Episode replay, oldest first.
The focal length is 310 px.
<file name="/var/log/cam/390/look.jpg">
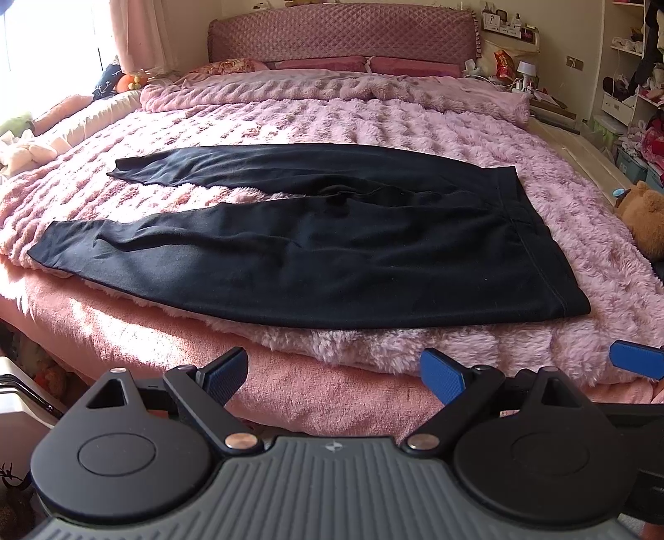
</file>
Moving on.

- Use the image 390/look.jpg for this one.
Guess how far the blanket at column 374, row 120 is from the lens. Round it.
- About 71 centimetres.
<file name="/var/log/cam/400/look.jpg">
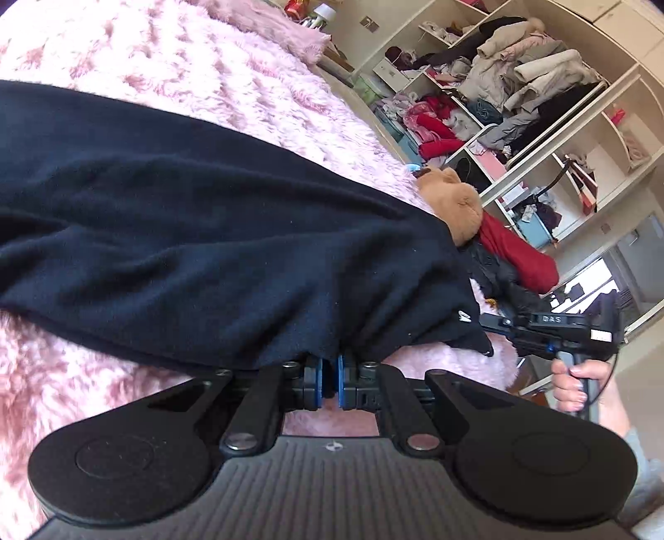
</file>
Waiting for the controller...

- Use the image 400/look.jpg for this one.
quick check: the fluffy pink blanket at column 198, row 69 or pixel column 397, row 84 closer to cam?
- The fluffy pink blanket at column 198, row 69.
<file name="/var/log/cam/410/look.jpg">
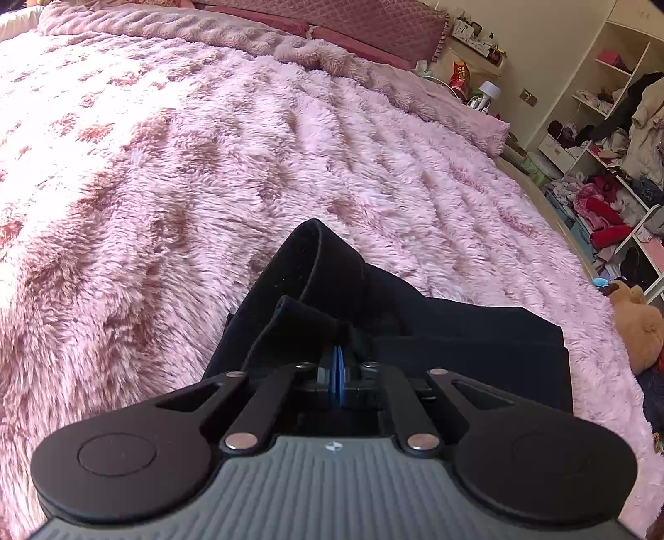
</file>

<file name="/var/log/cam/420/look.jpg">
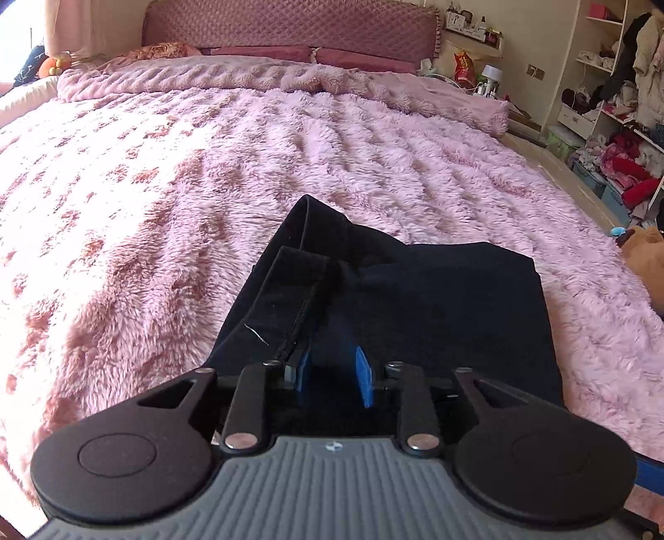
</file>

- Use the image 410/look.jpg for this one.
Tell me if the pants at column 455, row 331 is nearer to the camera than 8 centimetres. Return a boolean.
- False
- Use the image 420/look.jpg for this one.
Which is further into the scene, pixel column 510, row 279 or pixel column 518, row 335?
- Pixel column 510, row 279.
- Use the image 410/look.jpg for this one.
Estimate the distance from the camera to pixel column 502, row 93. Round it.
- About 179 centimetres.
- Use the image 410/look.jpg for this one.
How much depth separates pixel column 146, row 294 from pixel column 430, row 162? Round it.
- About 28 centimetres.
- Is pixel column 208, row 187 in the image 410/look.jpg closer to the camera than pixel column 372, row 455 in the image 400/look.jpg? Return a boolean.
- False
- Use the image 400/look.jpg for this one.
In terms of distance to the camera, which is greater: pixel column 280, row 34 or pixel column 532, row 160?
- Pixel column 532, row 160.
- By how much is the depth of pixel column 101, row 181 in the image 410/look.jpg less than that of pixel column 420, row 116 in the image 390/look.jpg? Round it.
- 58 centimetres.
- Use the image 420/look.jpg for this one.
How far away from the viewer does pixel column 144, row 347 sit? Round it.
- About 19 centimetres.
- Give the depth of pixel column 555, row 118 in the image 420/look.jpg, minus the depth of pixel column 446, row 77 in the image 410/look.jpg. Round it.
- 37 centimetres.
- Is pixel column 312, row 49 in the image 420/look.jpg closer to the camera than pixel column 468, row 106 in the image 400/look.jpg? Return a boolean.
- True
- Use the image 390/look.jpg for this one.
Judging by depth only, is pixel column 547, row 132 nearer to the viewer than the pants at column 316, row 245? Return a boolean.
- False
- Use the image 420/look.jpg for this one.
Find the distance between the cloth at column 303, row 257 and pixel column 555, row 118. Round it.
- About 284 centimetres.
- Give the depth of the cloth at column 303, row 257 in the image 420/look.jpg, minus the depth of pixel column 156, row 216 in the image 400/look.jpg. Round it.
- 6 centimetres.
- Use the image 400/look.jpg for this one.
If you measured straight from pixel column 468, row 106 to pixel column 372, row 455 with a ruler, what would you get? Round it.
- About 224 centimetres.
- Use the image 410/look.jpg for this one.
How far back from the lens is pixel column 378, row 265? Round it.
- About 23 centimetres.
